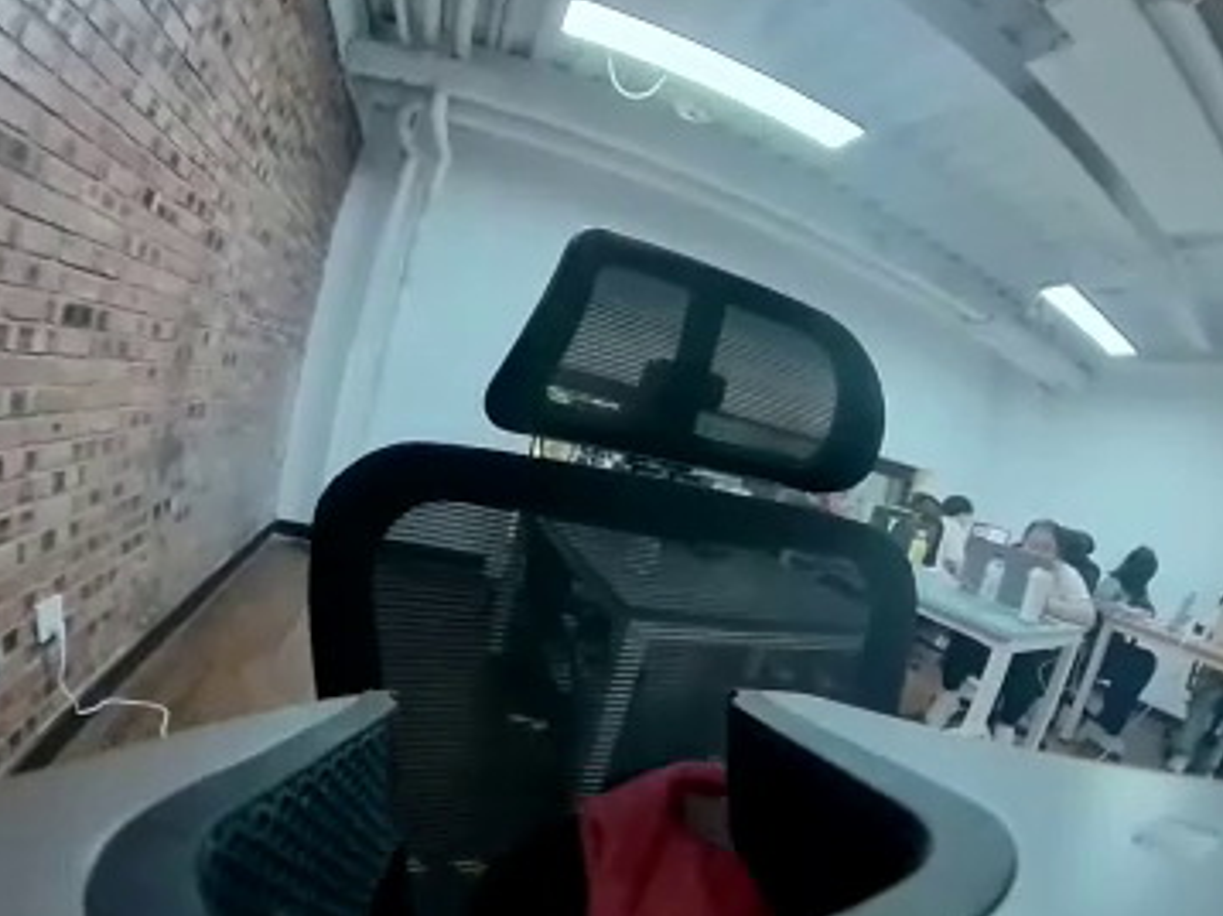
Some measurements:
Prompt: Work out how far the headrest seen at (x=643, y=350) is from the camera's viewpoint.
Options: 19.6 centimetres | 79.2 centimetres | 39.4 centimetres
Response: 39.4 centimetres

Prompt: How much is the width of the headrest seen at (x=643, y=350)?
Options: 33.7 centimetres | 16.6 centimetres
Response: 16.6 centimetres

